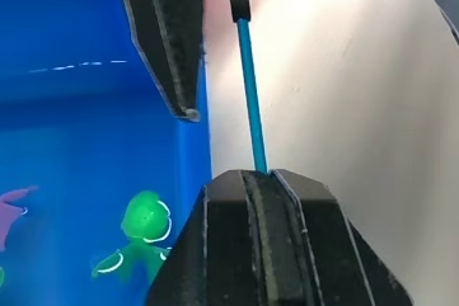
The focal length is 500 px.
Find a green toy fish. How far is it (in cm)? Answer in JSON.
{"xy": [148, 217], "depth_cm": 19.9}
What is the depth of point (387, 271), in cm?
6.5
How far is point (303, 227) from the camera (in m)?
0.07
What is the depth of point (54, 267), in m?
0.20
